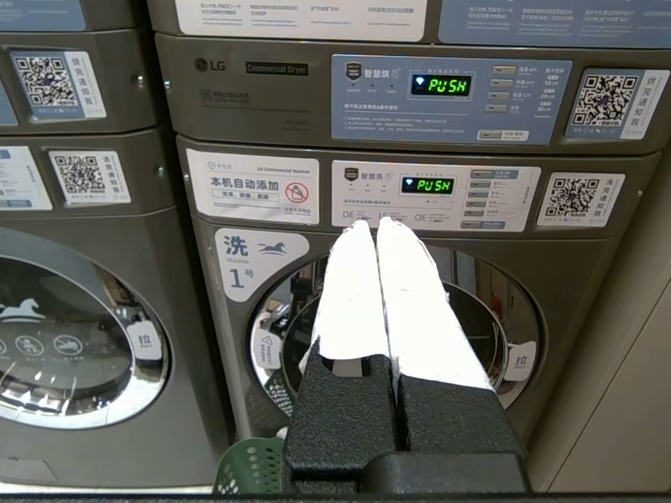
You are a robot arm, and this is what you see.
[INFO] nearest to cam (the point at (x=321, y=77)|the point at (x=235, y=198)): the point at (x=321, y=77)
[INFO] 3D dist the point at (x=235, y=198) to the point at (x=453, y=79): 33.6 centimeters
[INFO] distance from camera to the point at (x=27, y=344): 89.7 centimeters
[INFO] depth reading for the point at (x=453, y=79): 53.8 centimeters
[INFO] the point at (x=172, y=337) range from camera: 88.3 centimeters
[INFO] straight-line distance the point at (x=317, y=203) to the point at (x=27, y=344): 68.2 centimeters
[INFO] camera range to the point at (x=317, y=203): 65.2 centimeters
